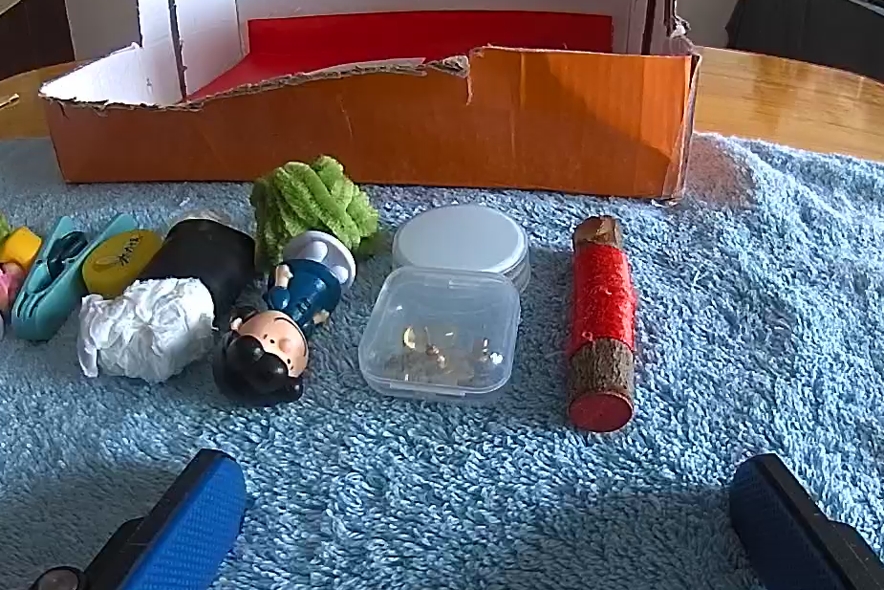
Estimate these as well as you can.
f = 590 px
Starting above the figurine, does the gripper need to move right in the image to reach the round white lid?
yes
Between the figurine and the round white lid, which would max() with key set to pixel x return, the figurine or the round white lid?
the round white lid
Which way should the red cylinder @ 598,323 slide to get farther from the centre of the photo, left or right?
right
